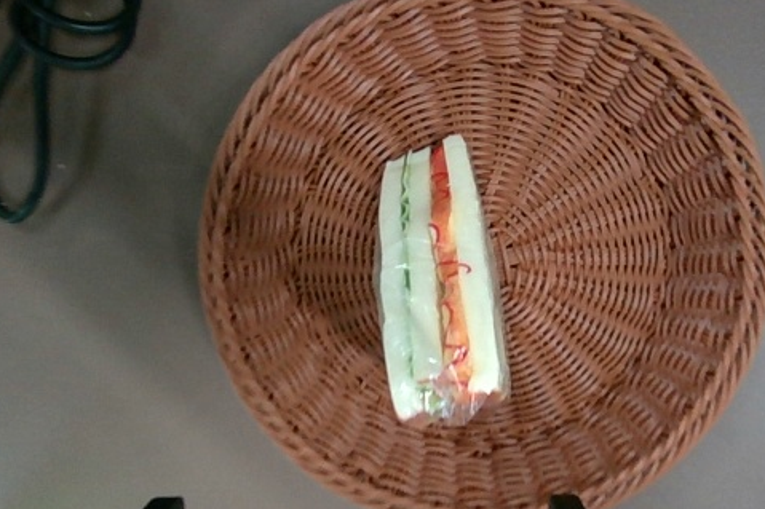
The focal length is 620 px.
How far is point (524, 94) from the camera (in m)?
0.337
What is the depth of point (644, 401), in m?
0.352
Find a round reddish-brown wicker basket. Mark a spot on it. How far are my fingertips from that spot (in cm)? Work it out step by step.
Where the fingertips would meet: at (400, 500), depth: about 16.3 cm
Round reddish-brown wicker basket: at (634, 166), depth: about 34.1 cm
Forward = object depth - fingertip depth = 34.1 - 16.3 = 17.8 cm
Right of the fingertips: about 11.6 cm
Down from the fingertips: about -12.7 cm
Straight-line distance = sqrt(forward^2 + right^2 + down^2) = sqrt(17.8^2 + 11.6^2 + (-12.7)^2) = 24.8 cm
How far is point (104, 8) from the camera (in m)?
0.353
